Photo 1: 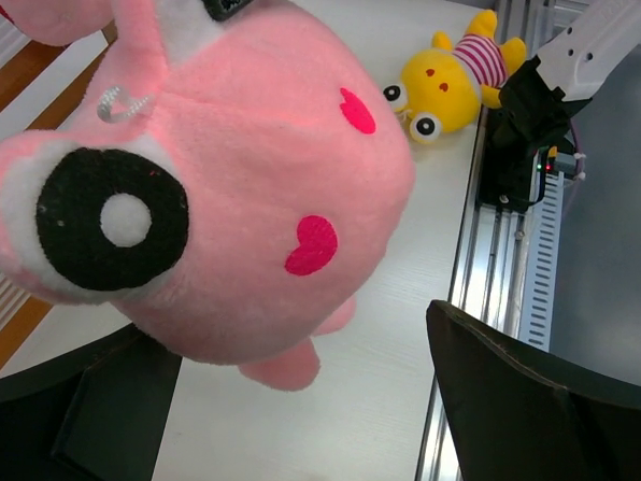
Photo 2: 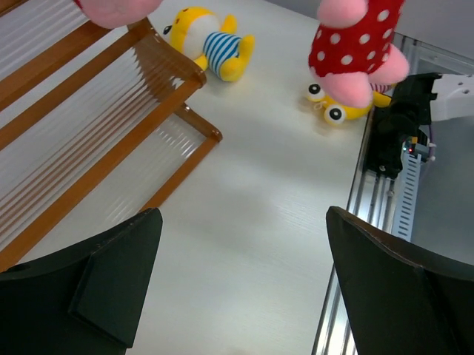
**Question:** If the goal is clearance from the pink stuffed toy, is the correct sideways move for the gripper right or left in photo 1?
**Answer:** Right

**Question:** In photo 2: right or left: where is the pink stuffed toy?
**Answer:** Left

